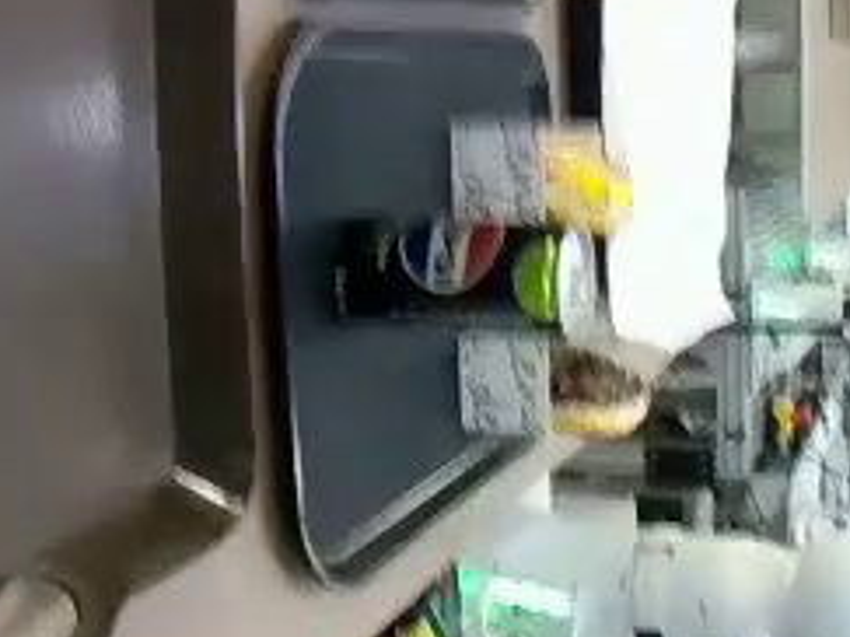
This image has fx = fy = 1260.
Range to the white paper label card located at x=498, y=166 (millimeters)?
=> Approx. 680 millimeters.
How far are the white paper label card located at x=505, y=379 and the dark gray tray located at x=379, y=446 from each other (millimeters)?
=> Approx. 107 millimeters.
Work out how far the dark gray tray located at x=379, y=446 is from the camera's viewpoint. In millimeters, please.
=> Approx. 622 millimeters.
